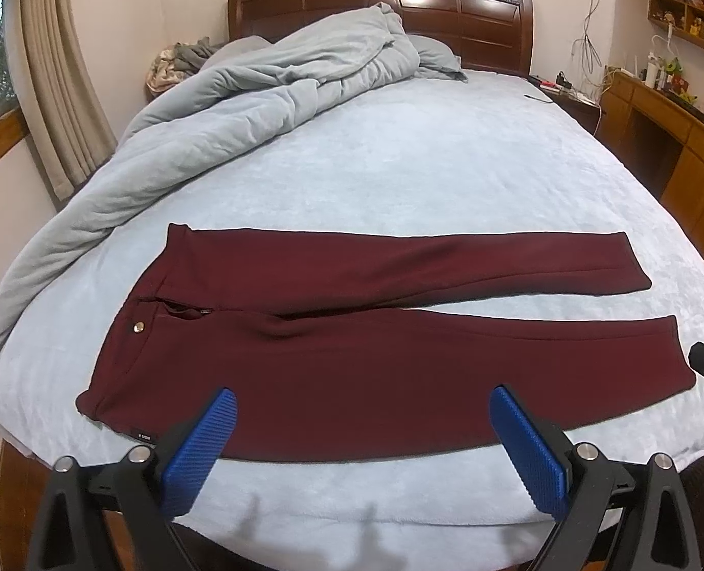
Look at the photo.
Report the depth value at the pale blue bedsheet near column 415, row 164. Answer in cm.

72.4

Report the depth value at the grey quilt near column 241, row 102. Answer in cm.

81.0

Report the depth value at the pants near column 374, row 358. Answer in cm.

38.6

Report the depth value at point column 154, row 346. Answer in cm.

39.9

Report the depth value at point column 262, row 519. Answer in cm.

26.0

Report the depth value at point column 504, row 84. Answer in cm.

123.7

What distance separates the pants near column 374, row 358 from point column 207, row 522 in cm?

29.4

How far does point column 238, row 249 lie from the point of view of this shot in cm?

53.1

